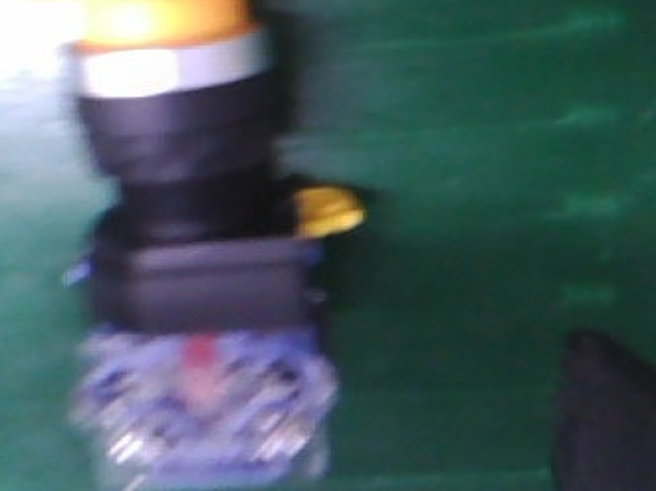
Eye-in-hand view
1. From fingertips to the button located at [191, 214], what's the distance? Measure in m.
0.053 m
